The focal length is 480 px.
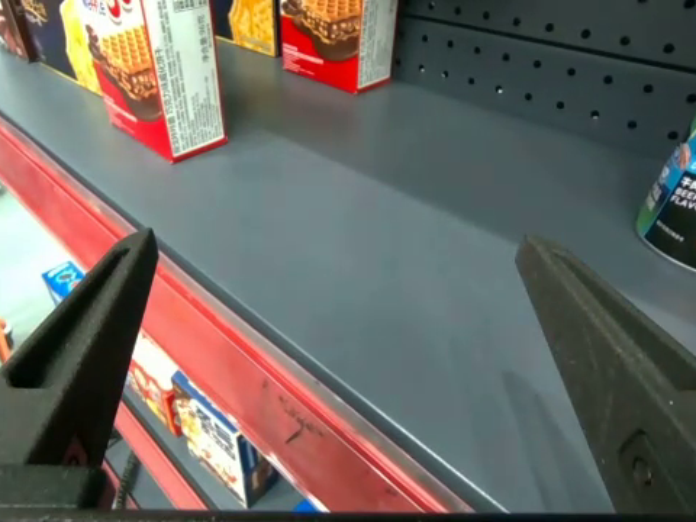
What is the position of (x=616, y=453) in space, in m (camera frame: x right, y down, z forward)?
(0.050, 0.036, 0.093)

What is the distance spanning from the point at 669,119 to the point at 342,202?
242 mm

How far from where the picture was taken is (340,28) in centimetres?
41.2

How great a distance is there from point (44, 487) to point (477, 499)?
0.517 feet

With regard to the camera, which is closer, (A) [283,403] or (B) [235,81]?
(A) [283,403]

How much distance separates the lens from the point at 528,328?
0.772ft

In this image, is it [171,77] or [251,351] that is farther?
[171,77]

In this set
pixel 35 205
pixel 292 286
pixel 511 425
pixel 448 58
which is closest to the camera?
pixel 511 425

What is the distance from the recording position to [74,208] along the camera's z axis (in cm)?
28.6

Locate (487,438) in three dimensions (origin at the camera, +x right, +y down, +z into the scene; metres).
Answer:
(0.055, 0.070, 0.193)

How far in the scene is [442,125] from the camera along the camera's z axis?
384mm

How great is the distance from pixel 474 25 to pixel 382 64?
0.293ft

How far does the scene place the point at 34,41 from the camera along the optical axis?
44.8 centimetres

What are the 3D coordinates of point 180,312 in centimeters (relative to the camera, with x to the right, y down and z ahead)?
(-8.5, 2.6, 23.4)

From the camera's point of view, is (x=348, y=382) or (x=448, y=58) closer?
(x=348, y=382)

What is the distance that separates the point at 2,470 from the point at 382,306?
0.192 m

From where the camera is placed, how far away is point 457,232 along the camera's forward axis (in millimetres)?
285

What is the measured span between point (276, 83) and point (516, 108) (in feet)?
0.701

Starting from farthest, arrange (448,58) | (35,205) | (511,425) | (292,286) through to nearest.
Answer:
(448,58) → (35,205) → (292,286) → (511,425)

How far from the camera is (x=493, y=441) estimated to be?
192mm

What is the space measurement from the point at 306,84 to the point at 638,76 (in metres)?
0.261

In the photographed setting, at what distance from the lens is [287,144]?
1.163ft

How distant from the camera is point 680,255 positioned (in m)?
0.271
